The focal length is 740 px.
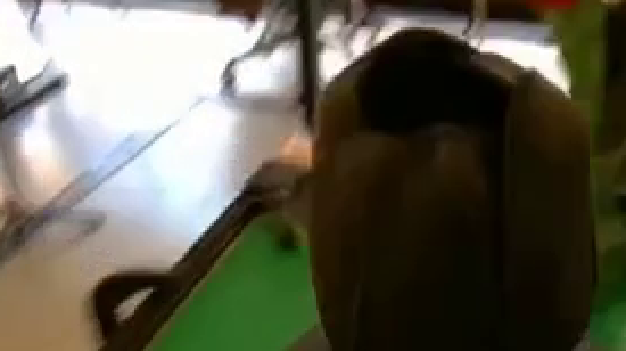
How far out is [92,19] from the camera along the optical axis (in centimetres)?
371.7

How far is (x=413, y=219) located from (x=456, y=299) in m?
0.011

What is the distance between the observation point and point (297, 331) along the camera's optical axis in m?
0.605

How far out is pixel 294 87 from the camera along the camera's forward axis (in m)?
3.043

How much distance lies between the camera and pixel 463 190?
82 mm

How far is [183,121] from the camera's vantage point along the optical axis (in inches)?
112.27

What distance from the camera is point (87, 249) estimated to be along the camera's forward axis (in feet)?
7.182

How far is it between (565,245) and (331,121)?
0.104 feet

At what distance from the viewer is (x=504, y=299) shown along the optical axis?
0.275 feet

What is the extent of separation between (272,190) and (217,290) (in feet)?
0.483

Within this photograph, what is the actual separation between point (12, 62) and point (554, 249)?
3.510m

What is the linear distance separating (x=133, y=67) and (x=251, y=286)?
9.170ft

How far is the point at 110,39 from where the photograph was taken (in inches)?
141.41

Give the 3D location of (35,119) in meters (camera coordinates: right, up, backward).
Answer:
(-1.049, 0.206, -2.928)

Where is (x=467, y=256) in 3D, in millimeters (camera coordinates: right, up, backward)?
(18, -9, -84)

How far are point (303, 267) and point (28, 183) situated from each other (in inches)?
81.46

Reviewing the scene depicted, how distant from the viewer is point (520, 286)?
8.3 cm

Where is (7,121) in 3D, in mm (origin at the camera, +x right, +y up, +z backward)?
(-1148, 196, -2922)
